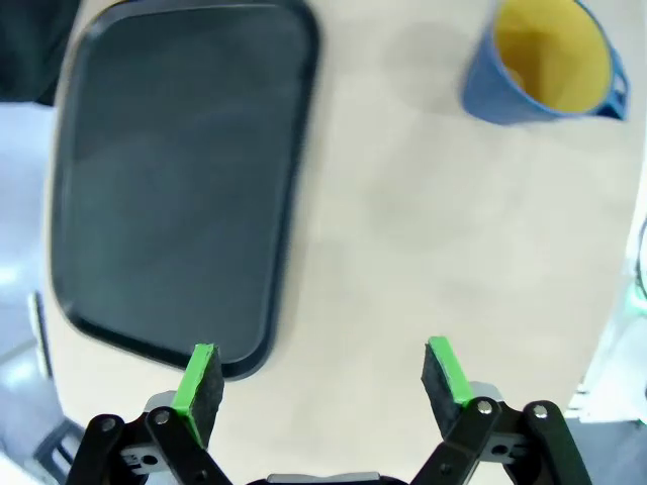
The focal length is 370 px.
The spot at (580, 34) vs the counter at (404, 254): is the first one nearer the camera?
Yes
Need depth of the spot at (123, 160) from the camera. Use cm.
About 29.7 cm.
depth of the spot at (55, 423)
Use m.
The spot at (55, 423) sits about 1.524 m away.
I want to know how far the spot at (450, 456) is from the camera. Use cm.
The spot at (450, 456) sits about 7.6 cm away.
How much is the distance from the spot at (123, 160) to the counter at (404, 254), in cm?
Around 26.3 cm.
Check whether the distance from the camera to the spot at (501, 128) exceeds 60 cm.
No
